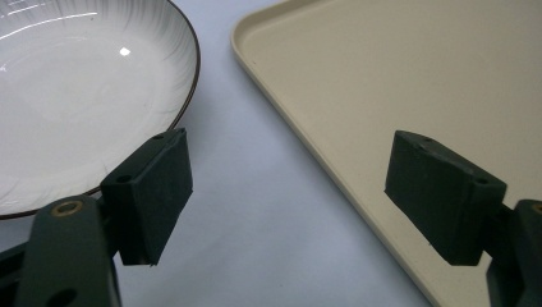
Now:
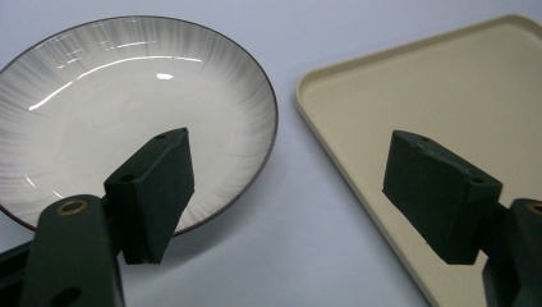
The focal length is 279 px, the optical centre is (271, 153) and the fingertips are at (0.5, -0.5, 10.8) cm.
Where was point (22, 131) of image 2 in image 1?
out of view
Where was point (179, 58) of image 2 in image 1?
[99, 14]
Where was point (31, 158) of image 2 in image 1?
out of view
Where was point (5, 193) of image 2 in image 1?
out of view
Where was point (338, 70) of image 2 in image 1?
[281, 12]
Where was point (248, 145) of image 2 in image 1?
[174, 100]
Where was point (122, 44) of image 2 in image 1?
[29, 6]
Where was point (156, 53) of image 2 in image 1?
[71, 11]
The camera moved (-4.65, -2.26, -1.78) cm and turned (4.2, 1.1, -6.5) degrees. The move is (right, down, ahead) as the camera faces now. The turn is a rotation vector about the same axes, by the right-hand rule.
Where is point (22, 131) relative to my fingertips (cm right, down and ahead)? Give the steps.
In image 1: out of view, so can't triangulate
Depth by eye ≈ 18.0 cm
Right of the camera ≈ -16.3 cm
Down from the camera ≈ -1.5 cm
Offset = (right, down, depth) − fingertips = (-16.3, -1.5, 18.0) − (0.5, -0.5, 10.8) = (-16.8, -1.0, 7.2) cm
Between the fingers? no
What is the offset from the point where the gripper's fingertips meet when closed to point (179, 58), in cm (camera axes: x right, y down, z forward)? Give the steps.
In image 1: (99, 14)
Lens distortion: small
Without the rotation = (99, 14) rotated by (-4.2, -1.1, 6.5) degrees = (113, 19)
Parallax in x = 113 − 179 = -66 px
Pixels from centre = 113 − 271 = -158 px
Depth = (focal length × move right − pixels from centre × move ahead) / parallax = (279 × (-4.65) − (-158) × (-1.78)) / (-66) = (-1297.35 − 281.24) / (-66) = -1578.59 / (-66) = 23.9 cm
Right of the camera = (x − centre x) × depth / focal length = (179 − 271) × 23.9 / 279 = -7.9 cm
Down from the camera = (y − centre y) × depth / focal length = (58 − 153) × 23.9 / 279 = -8.1 cm
Offset = (right, down, depth) − fingertips = (-7.9, -8.1, 23.9) − (0.5, -0.5, 10.8) = (-8.4, -7.6, 13.1) cm
Between the fingers? no
